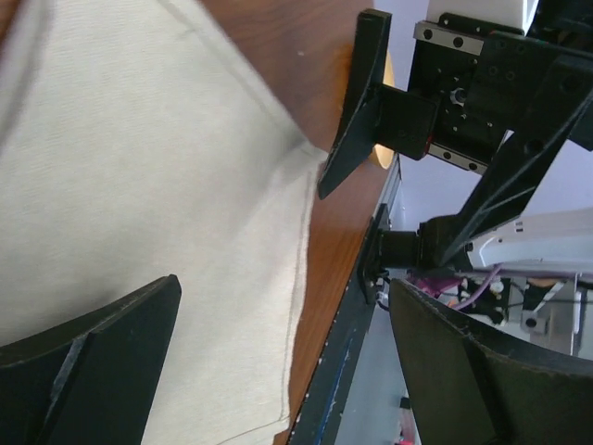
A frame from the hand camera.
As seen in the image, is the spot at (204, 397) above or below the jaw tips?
The spot at (204, 397) appears below the jaw tips in the image.

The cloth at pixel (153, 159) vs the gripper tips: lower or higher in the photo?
In the photo, the cloth at pixel (153, 159) appears higher than the gripper tips.

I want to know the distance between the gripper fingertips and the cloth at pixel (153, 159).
Something like 9.1 centimetres.

